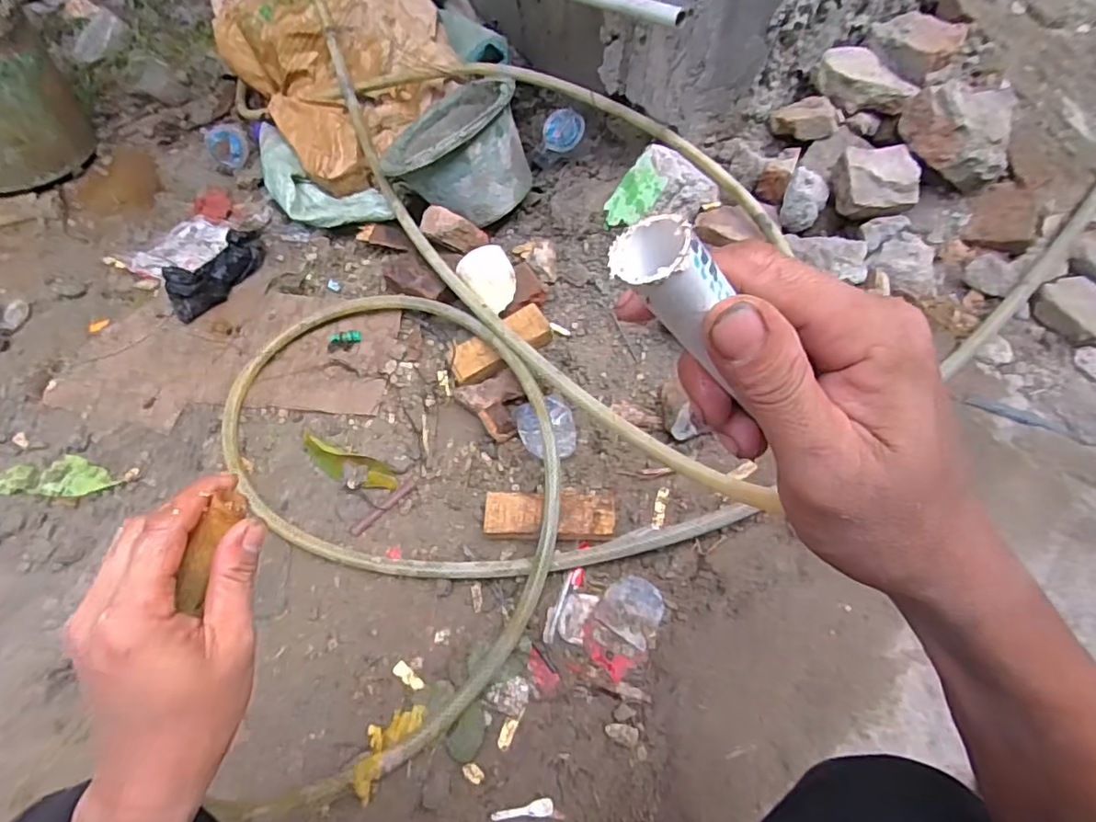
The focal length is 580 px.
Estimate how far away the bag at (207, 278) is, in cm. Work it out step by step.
Edge pixels: (168, 299), (263, 245)
Actual size ≈ 18.5 cm
Size in the image = √((263 - 168)² + (299 - 245)²) = 109 px
Distance from the camera = focal length · actual size / size in the image = 580 · 18.5 / 109 = 98.4 cm
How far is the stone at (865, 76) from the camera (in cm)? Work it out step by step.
Edge pixels: (823, 53), (900, 112)
Actual size ≈ 15.4 cm
Size in the image = √((900 - 823)² + (112 - 53)²) = 97 px
Distance from the camera = focal length · actual size / size in the image = 580 · 15.4 / 97 = 92.1 cm
